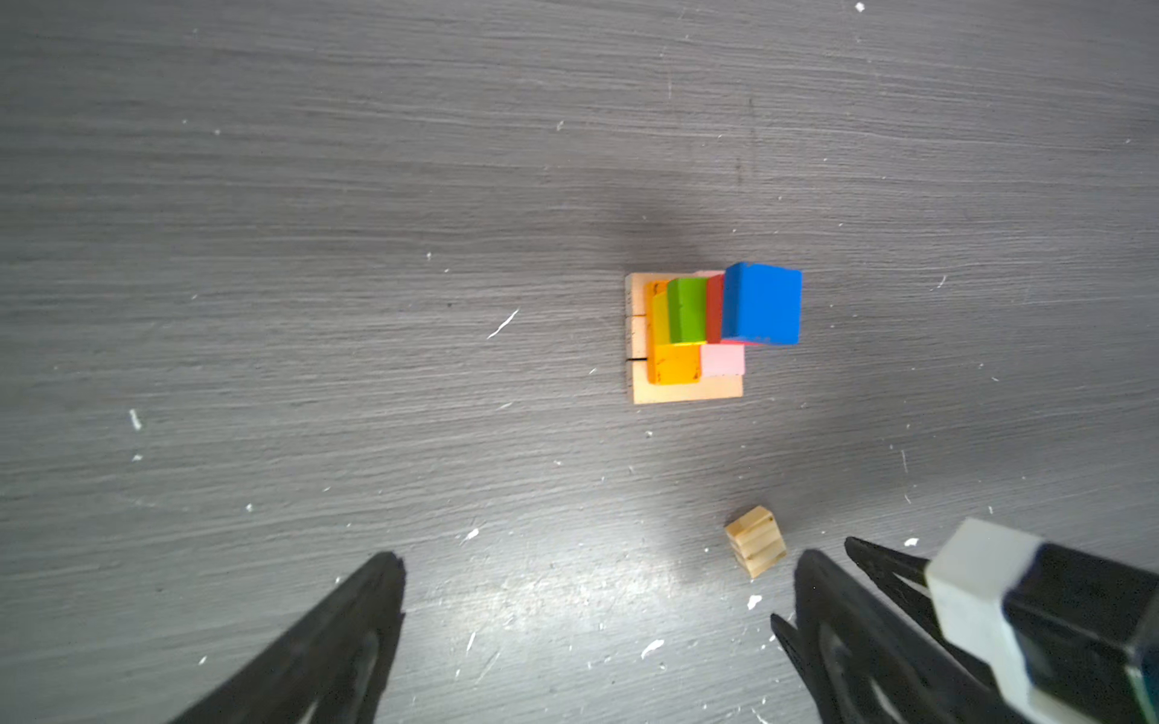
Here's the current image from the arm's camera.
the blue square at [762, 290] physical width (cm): 3
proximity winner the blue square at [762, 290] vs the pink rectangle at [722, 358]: blue square
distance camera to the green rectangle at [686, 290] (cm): 19
